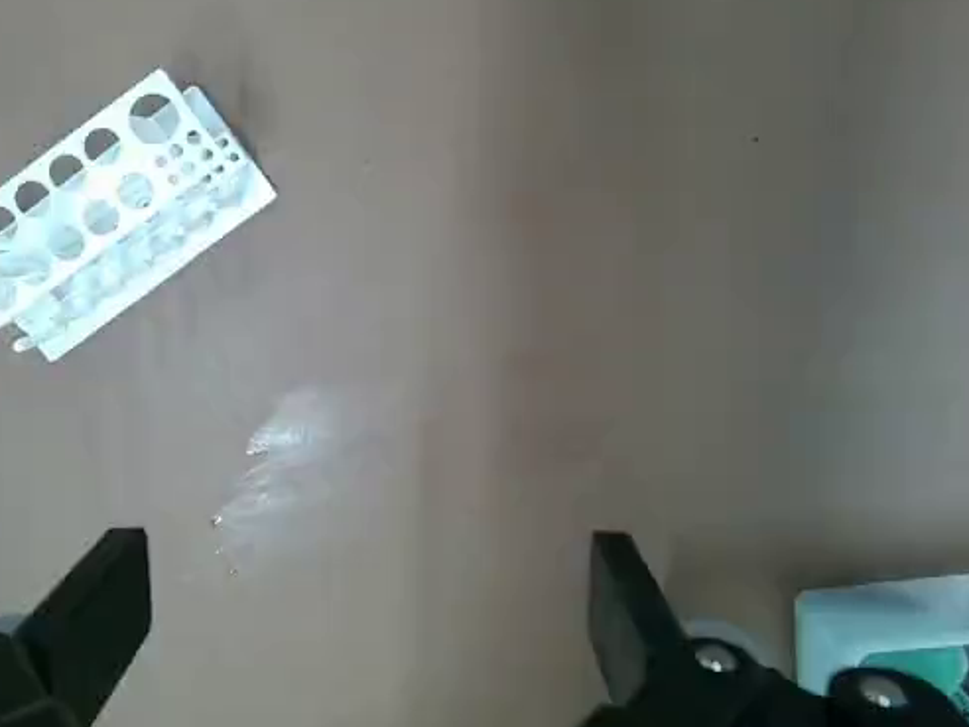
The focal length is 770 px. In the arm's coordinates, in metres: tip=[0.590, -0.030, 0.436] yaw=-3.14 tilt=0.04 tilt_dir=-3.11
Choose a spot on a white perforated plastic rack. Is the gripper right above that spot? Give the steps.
White perforated plastic rack: at (138, 192)
Where the gripper would land: (393, 291)
Error right in the picture ≈ -0.159 m
Error up in the picture ≈ 0.075 m
Picture right, in the arm's axes = (cos(yaw), sin(yaw)) = (cos(-3.14), sin(-3.14)) = (-1.000, -0.002)
Picture up, in the arm's axes = (-sin(yaw), cos(yaw)) = (0.002, -1.000)
Move = error right × picture right + error up × picture up = -0.159 × (-1.000, -0.002) + 0.075 × (0.002, -1.000) = (0.159, -0.075) m
Target = tip + move = (0.590, -0.030) + (0.159, -0.075) = (0.749, -0.105) m
Length of the move = √(0.159² + (-0.075)²) = 0.176 m
Lined up (within 0.02 m)? 0.176 ≥ 0.02, so no
